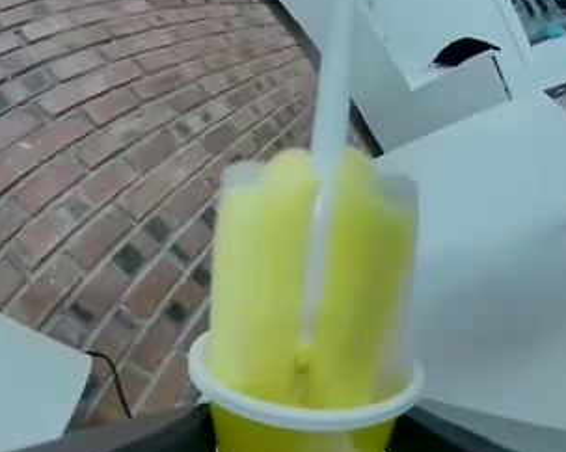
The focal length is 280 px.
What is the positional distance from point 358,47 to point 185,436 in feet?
4.262

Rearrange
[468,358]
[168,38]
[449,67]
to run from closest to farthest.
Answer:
[468,358], [168,38], [449,67]

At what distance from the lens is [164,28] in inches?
25.09

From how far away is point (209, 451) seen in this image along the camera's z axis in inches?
2.50

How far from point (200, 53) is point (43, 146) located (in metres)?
0.489

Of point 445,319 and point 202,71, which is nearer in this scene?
point 445,319

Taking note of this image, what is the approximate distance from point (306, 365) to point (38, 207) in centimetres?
47.2

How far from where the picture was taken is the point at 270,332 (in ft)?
0.198

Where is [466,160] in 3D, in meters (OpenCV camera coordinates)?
(0.318, -0.122, 0.441)

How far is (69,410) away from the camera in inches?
5.81

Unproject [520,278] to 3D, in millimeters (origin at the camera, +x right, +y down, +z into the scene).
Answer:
(231, 45, 221)

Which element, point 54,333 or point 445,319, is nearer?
point 445,319

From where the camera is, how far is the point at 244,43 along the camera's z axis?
2.843ft

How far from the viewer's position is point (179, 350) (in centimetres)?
42.6

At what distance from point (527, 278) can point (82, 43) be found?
0.808m

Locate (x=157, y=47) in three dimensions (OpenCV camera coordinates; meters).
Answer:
(-0.298, -0.432, 0.603)

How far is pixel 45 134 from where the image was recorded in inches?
15.06

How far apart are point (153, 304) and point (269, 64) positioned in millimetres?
863

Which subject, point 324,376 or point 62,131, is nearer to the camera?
point 324,376

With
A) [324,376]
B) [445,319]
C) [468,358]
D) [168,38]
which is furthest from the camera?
[168,38]

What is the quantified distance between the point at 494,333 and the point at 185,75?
0.762 metres

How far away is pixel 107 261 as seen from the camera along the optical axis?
0.398m

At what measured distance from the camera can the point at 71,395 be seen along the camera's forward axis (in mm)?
159
